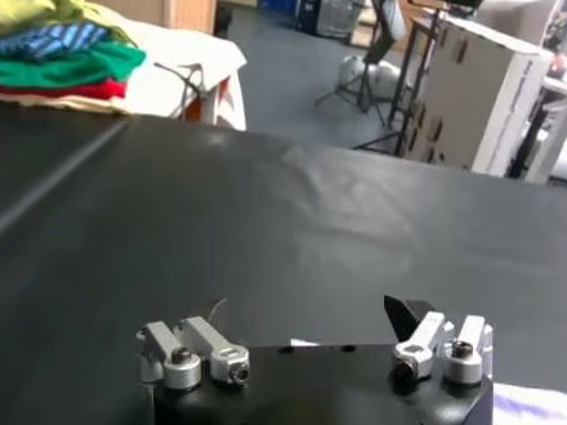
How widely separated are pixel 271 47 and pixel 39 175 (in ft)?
15.718

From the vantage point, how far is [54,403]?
0.760 feet

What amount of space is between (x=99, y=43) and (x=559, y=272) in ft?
2.264

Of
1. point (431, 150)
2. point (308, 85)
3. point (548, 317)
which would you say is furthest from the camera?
point (308, 85)

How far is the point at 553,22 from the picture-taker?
217.2 centimetres

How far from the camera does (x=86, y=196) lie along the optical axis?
402 mm

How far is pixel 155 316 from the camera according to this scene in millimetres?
293

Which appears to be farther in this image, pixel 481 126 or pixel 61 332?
pixel 481 126

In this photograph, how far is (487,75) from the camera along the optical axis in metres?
1.254

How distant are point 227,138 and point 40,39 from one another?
11.18 inches

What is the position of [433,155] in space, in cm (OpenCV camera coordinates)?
(58.7, -22.4, 163.7)

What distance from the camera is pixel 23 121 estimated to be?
1.692 feet

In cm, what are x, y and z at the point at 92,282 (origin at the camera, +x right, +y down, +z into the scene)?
(-13.9, 5.1, 31.1)

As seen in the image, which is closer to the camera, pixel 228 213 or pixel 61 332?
pixel 61 332

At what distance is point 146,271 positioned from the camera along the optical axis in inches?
12.96

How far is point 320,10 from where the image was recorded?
19.186ft

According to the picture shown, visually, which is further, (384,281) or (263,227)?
(263,227)

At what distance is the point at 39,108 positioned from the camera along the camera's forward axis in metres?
0.553

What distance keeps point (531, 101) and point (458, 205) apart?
3.002 ft

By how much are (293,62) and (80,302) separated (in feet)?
14.297

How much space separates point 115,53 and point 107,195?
0.372 m

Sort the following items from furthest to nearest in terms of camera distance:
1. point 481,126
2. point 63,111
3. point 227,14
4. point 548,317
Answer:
1. point 227,14
2. point 481,126
3. point 63,111
4. point 548,317

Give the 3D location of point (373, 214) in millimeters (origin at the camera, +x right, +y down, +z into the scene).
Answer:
(95, 2, 447)
